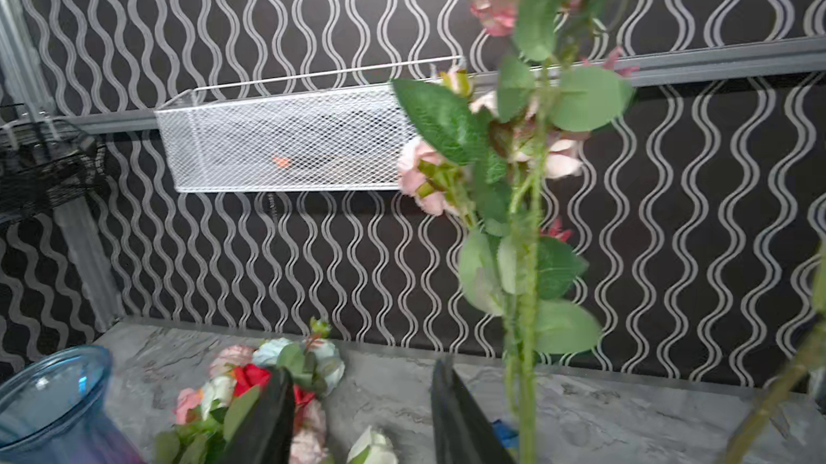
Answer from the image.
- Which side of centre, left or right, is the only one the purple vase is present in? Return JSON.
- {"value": "left"}
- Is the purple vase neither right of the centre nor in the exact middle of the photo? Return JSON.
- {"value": "yes"}
